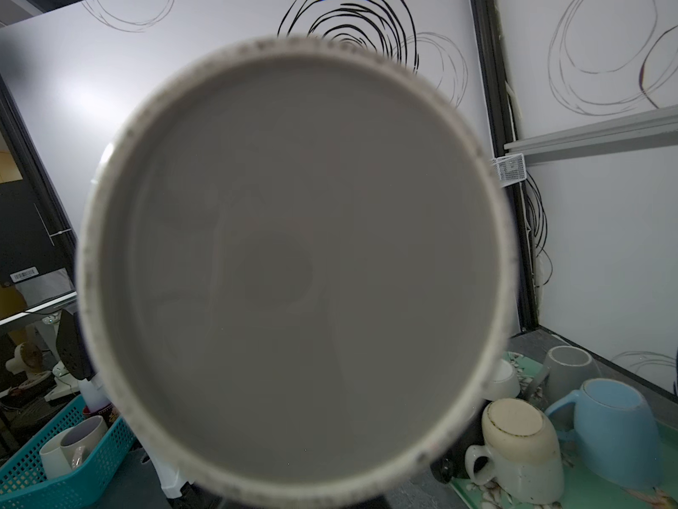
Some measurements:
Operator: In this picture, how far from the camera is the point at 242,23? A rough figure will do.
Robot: 58 cm.
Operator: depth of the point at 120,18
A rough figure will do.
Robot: 53 cm.
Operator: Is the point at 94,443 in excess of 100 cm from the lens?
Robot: Nope.
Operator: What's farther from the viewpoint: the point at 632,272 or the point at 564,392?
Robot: The point at 632,272.
